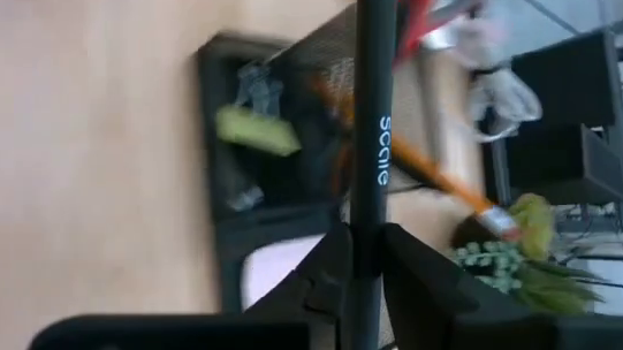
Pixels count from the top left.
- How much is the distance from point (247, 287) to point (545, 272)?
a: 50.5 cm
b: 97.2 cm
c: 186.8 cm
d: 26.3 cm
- d
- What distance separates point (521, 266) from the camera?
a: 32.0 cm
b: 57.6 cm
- a
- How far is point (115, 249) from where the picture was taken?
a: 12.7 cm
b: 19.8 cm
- b
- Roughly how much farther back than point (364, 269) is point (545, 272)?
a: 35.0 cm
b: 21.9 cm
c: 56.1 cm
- b
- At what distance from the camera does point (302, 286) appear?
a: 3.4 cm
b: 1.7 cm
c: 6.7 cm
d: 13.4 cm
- c
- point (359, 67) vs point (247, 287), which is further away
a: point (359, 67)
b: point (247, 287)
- b
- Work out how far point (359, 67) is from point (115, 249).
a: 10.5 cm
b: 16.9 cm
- b
